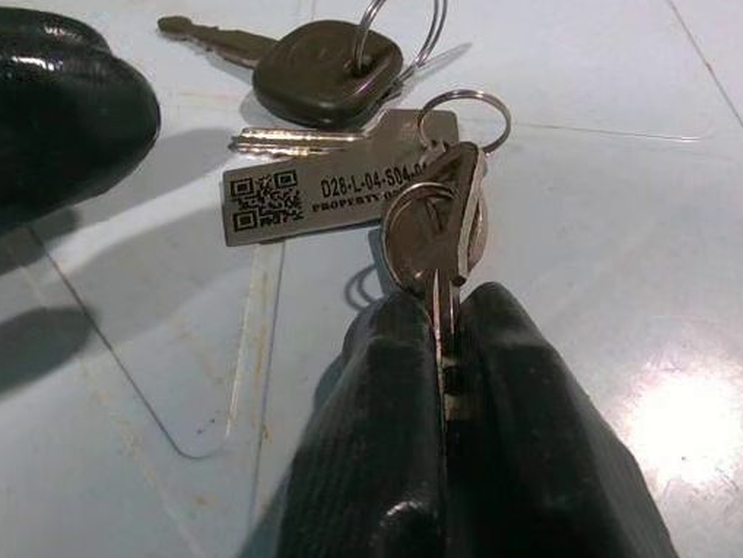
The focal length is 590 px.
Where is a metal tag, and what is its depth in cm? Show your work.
Pixel: (342, 189)
Endpoints: (223, 225), (424, 150)
Size in the image = sqrt((424 - 223)^2 + (225 - 150)^2) = 215 px
True size: about 4.5 cm
Distance = focal length * true size / size in the image = 590 * 4.5 / 215 = 12.3 cm
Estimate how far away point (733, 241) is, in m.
0.123
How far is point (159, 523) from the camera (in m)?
0.085
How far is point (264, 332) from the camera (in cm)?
10.6
